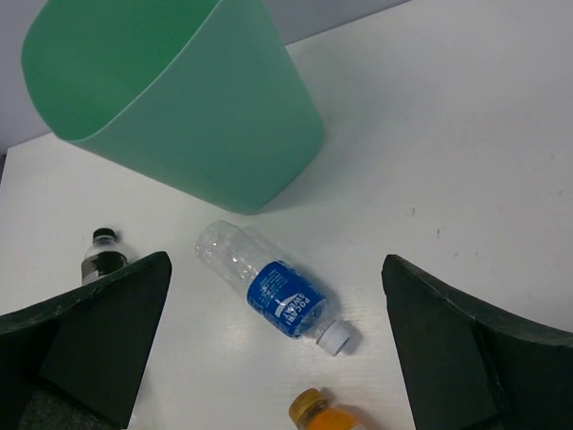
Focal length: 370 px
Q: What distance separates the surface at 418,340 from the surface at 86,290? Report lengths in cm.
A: 9.5 centimeters.
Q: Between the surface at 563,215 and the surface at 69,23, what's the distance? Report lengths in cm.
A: 52.9 centimeters.
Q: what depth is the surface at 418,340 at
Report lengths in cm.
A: 10.7 centimeters.
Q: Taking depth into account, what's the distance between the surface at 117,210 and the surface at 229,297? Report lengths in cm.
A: 26.7 centimeters.
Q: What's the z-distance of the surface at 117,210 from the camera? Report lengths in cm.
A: 61.1 centimeters.
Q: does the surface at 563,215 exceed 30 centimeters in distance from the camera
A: Yes.
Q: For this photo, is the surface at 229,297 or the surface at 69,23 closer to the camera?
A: The surface at 69,23.
